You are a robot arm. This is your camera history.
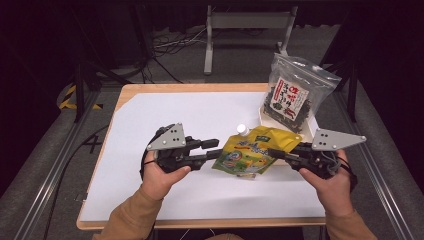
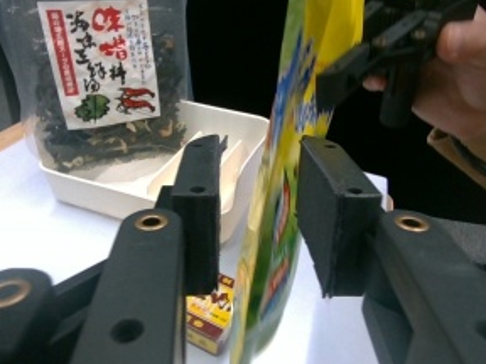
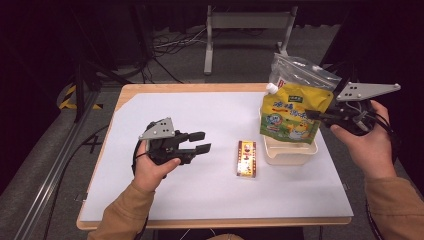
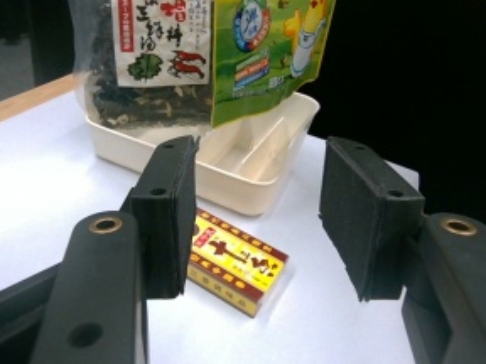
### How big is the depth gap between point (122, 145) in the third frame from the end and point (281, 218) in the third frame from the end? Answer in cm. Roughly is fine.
around 26 cm

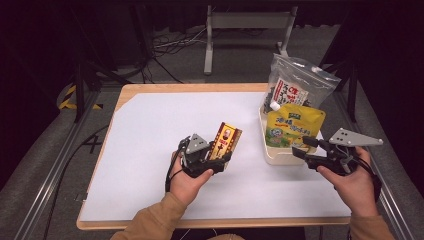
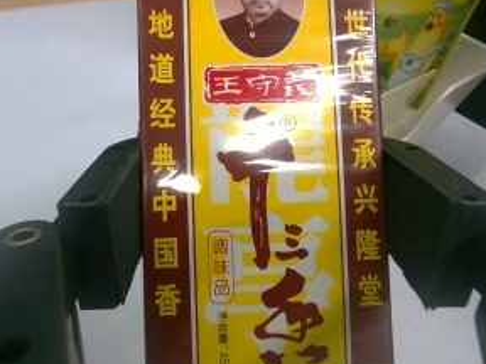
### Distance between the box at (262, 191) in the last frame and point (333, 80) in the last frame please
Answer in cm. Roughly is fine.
around 3 cm

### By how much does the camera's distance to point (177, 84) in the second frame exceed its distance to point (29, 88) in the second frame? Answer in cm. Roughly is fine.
around 7 cm

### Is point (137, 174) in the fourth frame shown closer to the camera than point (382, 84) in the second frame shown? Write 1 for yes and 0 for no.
0

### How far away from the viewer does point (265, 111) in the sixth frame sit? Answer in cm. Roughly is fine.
around 8 cm

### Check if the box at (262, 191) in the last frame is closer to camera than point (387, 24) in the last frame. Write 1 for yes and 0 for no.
1

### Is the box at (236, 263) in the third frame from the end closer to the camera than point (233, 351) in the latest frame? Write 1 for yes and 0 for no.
0

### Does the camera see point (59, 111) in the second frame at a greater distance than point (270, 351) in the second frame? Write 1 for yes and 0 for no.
1

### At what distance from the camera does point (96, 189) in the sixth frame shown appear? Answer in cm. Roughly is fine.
around 6 cm

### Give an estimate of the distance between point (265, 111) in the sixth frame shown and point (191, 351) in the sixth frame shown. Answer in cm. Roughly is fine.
around 5 cm

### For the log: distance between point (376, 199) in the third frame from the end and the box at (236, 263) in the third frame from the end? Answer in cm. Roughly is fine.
around 23 cm

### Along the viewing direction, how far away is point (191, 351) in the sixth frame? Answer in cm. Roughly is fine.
around 8 cm

